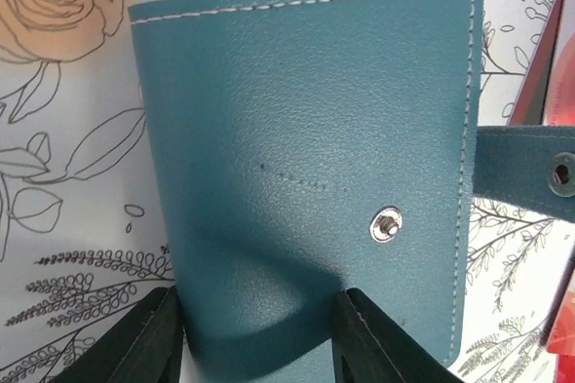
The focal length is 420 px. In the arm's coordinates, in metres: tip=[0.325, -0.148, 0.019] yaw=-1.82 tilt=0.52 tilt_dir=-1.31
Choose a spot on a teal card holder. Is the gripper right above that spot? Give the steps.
Teal card holder: pixel (325, 155)
Spot straight below the gripper: (259, 311)
Offset right in the image ≈ 0.009 m
Offset up in the image ≈ 0.036 m
Image right, in the arm's axes = (cos(yaw), sin(yaw)) = (cos(-1.82), sin(-1.82)) = (-0.247, -0.969)
Image up, in the arm's axes = (-sin(yaw), cos(yaw)) = (0.969, -0.247)
Move = offset right * image right + offset up * image up = 0.009 * (-0.247, -0.969) + 0.036 * (0.969, -0.247) = (0.033, -0.018) m
New position = tip + move = (0.325, -0.148) + (0.033, -0.018) = (0.358, -0.166) m
Length of the move = sqrt(0.033^2 + (-0.018)^2) = 0.038 m
Lined up (within 0.02 m)? 0.038 >= 0.02, so no
